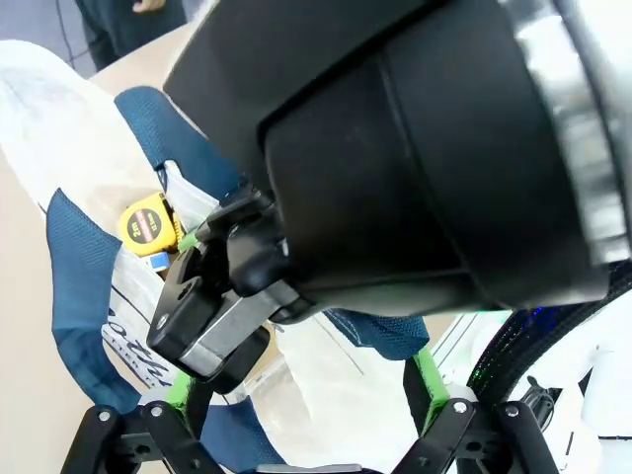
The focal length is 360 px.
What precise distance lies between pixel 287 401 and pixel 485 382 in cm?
36.4

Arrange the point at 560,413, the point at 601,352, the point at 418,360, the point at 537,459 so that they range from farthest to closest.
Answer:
the point at 560,413
the point at 601,352
the point at 418,360
the point at 537,459

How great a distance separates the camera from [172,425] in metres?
0.085

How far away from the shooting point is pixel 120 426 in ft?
0.276

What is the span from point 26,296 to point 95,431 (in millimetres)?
364

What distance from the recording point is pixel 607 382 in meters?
0.409

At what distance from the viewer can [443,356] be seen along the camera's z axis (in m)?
0.686

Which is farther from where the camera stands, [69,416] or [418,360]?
[69,416]

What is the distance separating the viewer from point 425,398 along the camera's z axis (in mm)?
106

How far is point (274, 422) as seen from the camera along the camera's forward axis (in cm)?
40.6

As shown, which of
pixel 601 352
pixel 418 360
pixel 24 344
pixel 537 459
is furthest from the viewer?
pixel 601 352

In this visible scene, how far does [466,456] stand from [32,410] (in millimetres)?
460

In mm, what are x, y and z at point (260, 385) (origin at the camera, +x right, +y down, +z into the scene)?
(-67, 174, 407)

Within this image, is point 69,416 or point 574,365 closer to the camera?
point 69,416

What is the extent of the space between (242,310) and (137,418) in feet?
0.169

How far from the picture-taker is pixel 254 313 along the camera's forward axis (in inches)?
3.37

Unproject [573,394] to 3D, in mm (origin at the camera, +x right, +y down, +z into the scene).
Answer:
(777, 461, 808)

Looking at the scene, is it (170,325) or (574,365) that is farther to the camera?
(574,365)

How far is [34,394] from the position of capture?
0.985ft

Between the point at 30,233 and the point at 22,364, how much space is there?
0.516 ft

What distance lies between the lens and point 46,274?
0.329m

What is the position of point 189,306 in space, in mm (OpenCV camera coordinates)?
(-32, 16, 85)

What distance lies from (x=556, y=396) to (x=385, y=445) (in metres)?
0.681
